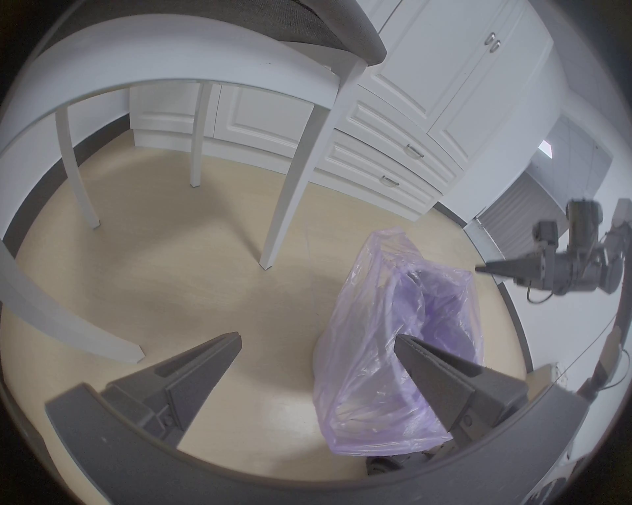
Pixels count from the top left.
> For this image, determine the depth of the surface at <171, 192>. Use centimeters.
Approx. 40.8 centimeters
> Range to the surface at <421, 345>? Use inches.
Approx. 3.0 inches
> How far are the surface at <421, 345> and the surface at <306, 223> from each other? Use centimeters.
Approx. 52.5 centimeters
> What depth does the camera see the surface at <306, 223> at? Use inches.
Approx. 22.5 inches
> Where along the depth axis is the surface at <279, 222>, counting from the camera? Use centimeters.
Approx. 29.3 centimeters
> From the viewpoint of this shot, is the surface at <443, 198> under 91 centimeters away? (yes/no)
No
